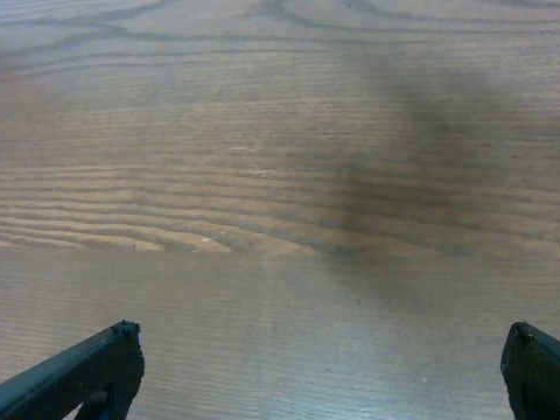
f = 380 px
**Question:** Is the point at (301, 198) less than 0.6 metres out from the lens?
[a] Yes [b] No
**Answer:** a

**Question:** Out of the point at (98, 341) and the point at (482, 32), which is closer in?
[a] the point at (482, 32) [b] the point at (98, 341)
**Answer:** b

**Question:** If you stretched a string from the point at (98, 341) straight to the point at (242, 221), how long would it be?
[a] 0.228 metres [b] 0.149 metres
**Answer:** a

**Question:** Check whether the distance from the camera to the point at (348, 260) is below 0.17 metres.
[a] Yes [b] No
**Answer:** b

